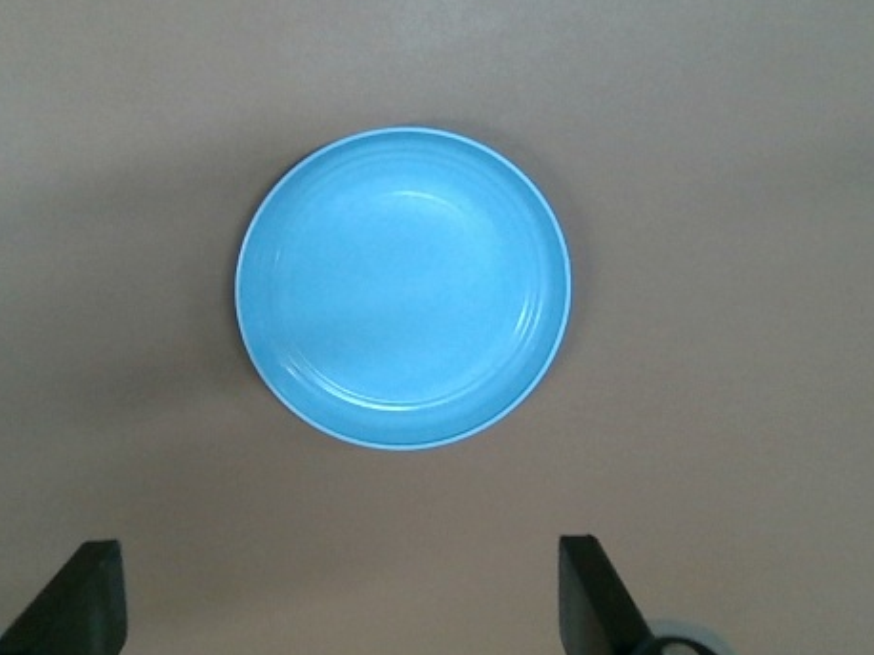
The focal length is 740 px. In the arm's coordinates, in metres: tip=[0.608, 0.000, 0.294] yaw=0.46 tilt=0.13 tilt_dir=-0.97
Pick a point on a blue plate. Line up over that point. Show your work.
Blue plate: at (401, 279)
Spot straight below the gripper: (359, 259)
Error right in the picture ≈ 0.025 m
Error up in the picture ≈ -0.012 m
Picture right, in the arm's axes = (cos(yaw), sin(yaw)) = (cos(0.46), sin(0.46)) = (0.896, 0.444)
Picture up, in the arm's axes = (-sin(yaw), cos(yaw)) = (-0.444, 0.896)
Move = error right × picture right + error up × picture up = 0.025 × (0.896, 0.444) + (-0.012) × (-0.444, 0.896) = (0.028, 0.000) m
Target = tip + move = (0.608, 0.000) + (0.028, 0.000) = (0.636, 0.000) m
Length of the move = √(0.028² + 0.000²) = 0.028 m
Already lined up (within 0.02 m)? 0.028 ≥ 0.02, so no
